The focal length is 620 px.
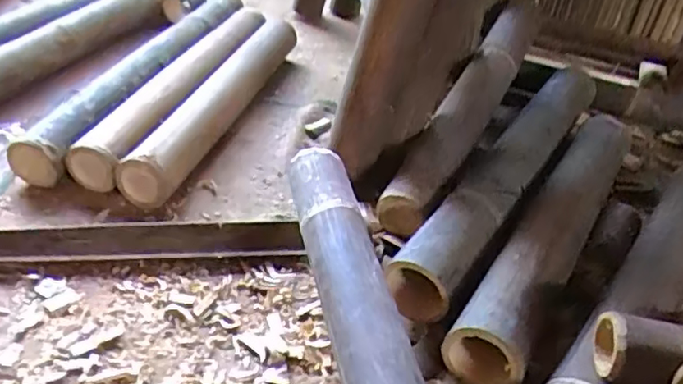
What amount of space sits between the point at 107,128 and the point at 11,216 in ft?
0.55

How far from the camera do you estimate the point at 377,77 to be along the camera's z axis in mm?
776

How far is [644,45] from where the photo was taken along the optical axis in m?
1.13

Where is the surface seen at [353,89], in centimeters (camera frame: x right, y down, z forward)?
(1.5, -13.1, 79.0)

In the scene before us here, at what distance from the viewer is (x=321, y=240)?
583 millimetres

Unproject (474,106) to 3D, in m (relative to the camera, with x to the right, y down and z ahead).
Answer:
(0.183, -0.117, 0.851)

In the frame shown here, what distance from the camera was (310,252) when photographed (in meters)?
0.59

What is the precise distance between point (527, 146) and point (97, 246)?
561 millimetres

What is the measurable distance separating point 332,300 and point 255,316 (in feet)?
0.48

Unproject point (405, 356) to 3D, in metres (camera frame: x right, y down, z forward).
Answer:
(0.053, 0.136, 0.512)

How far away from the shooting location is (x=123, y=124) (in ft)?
2.83

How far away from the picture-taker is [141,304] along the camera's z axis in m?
0.67

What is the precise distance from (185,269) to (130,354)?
121mm

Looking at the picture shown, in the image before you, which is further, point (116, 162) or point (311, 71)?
point (311, 71)

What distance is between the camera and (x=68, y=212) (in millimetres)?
790

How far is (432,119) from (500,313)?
14.45 inches

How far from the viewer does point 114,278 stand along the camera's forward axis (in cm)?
69.0

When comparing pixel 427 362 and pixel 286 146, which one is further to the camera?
pixel 286 146

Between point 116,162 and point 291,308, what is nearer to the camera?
point 291,308

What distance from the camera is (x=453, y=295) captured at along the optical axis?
64.2 centimetres

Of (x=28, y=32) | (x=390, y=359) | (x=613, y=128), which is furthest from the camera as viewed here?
(x=28, y=32)

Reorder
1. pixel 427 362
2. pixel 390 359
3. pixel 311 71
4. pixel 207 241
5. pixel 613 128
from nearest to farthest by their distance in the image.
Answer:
pixel 390 359, pixel 427 362, pixel 207 241, pixel 613 128, pixel 311 71

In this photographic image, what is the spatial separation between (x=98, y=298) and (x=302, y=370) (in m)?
0.23
